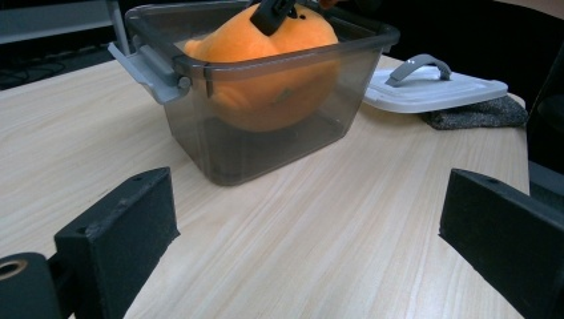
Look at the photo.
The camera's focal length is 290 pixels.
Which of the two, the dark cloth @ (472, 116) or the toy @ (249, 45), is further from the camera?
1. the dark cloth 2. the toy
1
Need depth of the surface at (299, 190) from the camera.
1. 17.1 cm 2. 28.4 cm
2
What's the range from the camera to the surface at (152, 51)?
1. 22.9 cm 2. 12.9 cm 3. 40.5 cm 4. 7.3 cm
1
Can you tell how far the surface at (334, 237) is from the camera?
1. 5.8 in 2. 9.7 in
2
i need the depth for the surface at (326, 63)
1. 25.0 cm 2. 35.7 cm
1
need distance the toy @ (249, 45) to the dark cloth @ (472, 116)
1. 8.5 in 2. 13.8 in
2
